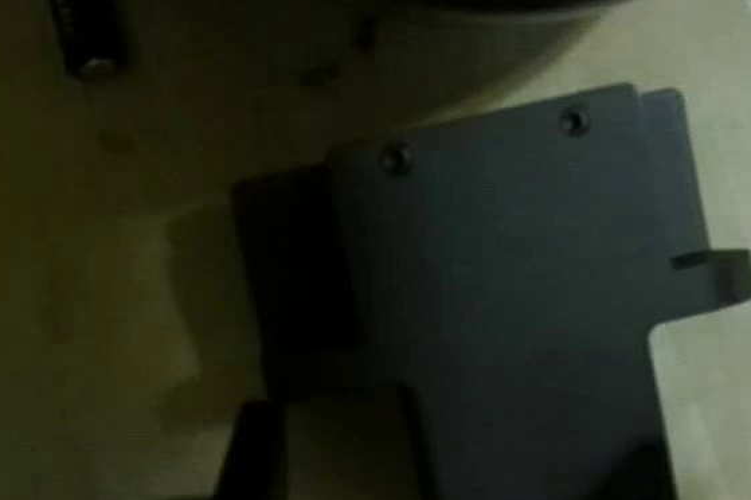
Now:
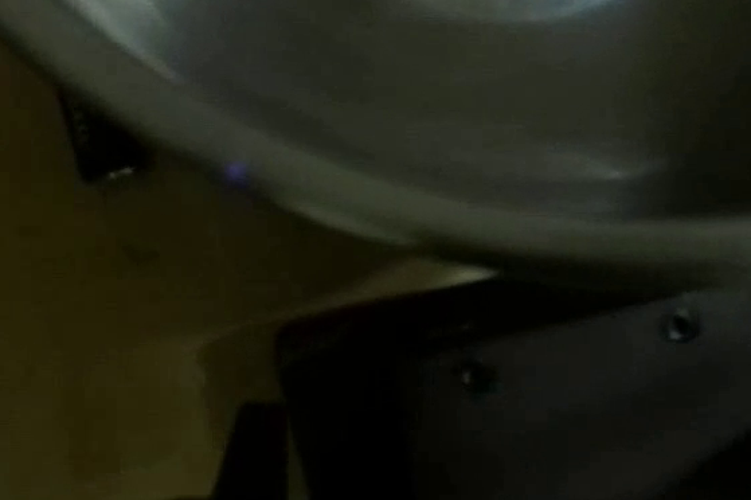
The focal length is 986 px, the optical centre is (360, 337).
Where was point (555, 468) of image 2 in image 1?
[471, 247]
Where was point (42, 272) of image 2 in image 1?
[27, 155]
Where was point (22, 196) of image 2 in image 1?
[12, 90]
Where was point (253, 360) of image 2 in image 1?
[214, 235]
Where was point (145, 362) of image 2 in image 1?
[117, 235]
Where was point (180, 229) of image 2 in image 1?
[152, 119]
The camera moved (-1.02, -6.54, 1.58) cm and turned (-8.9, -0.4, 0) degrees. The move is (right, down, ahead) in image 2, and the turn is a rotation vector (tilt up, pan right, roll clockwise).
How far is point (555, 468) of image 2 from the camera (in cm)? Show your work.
In image 1: (471, 247)
Lens distortion: small
Corrected for the turn = (471, 247) rotated by (8.9, 0.4, 0) degrees = (481, 89)
Parallax in y = 89 − 468 = -379 px
Pixels from centre = 89 − 337 = -248 px
Depth = (focal length × move down − pixels from centre × move ahead) / parallax = (986 × (-6.54) − (-248) × 1.58) / (-379) = (-6448.44 − (-391.84)) / (-379) = -6056.6 / (-379) = 16.0 cm
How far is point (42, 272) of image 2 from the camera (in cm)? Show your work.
In image 1: (27, 155)
Lens distortion: small
Corrected for the turn = (27, 155) rotated by (8.9, 0.4, 0) degrees = (21, -9)
Parallax in y = -9 − 272 = -281 px
Pixels from centre = -9 − 337 = -346 px
Depth = (focal length × move down − pixels from centre × move ahead) / parallax = (986 × (-6.54) − (-346) × 1.58) / (-281) = (-6448.44 − (-546.68)) / (-281) = -5901.76 / (-281) = 21.0 cm
